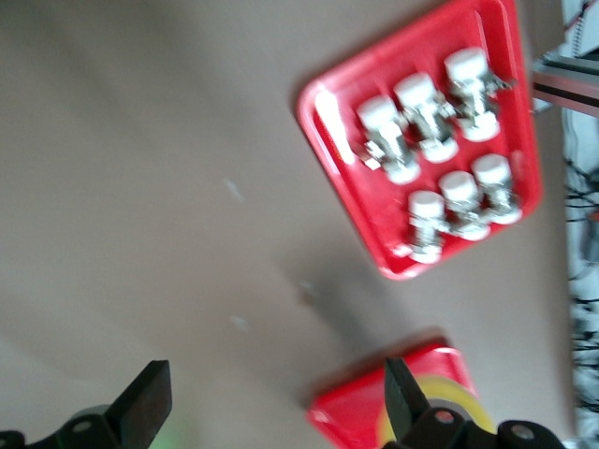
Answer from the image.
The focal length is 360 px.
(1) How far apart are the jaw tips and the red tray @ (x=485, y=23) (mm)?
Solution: About 449 mm straight-line.
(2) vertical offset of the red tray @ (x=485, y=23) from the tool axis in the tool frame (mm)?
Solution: The gripper should go 276 mm up.
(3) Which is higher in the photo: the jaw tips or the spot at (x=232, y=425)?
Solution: In the photo, the jaw tips appear higher than the spot at (x=232, y=425).
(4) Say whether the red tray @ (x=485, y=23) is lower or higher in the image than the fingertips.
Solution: In the image, the red tray @ (x=485, y=23) appears higher than the fingertips.
